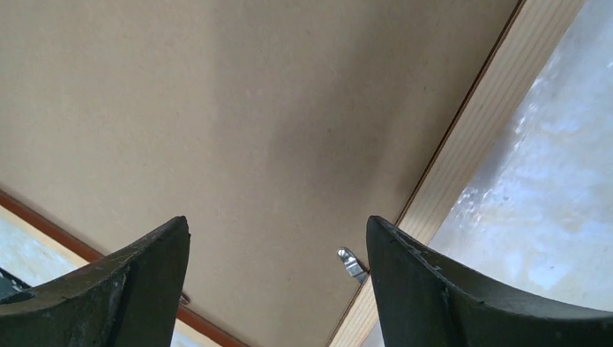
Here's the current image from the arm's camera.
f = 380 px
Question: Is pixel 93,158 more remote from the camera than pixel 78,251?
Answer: no

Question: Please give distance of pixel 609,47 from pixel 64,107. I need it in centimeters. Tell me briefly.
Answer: ~26.5 cm

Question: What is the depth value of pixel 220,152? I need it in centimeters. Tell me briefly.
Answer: Roughly 19.6 cm from the viewpoint.

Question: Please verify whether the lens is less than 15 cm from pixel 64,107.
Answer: no

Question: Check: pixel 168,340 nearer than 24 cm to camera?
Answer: yes

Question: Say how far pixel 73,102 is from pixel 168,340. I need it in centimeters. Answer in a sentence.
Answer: The distance is about 16.8 cm.

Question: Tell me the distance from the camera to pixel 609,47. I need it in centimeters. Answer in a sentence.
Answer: It's about 12.7 cm away.

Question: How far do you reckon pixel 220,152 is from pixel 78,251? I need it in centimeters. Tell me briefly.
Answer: Straight line: 16.7 cm.

